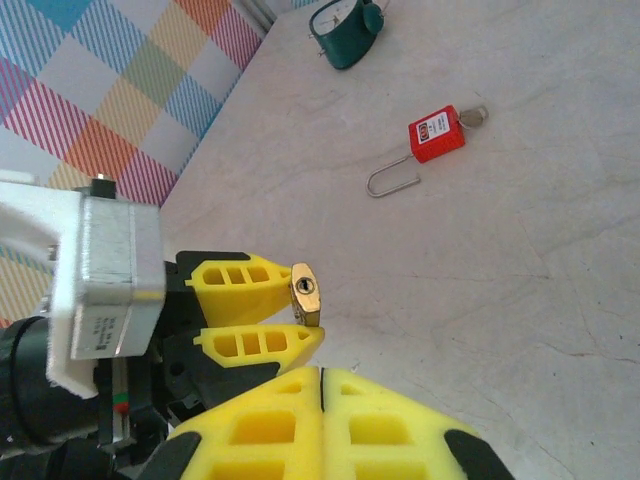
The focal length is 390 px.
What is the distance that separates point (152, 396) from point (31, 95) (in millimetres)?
639

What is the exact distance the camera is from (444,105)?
0.400 metres

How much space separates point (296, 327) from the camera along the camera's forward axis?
19.3 cm

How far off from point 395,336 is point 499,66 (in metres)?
0.280

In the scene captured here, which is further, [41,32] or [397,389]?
[41,32]

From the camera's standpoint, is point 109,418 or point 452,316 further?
point 452,316

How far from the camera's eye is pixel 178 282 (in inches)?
7.20

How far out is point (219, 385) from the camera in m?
0.162

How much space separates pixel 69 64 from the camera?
617mm

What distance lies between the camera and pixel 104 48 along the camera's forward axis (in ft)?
2.116

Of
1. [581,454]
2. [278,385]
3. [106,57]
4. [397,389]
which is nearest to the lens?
[278,385]

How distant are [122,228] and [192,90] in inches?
28.32

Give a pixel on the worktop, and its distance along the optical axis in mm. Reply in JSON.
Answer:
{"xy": [560, 300], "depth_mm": 256}

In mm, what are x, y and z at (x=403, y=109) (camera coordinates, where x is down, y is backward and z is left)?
(-146, -435, -98)

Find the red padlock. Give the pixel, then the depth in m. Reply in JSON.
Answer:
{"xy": [437, 135], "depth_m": 0.360}

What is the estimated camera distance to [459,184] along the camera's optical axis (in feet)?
1.133

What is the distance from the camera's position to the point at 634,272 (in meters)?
0.239

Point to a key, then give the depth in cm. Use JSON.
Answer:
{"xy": [475, 117], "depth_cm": 35.4}

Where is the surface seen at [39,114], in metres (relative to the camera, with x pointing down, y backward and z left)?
(-0.196, -0.601, 0.426)

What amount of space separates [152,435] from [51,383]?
0.047 metres
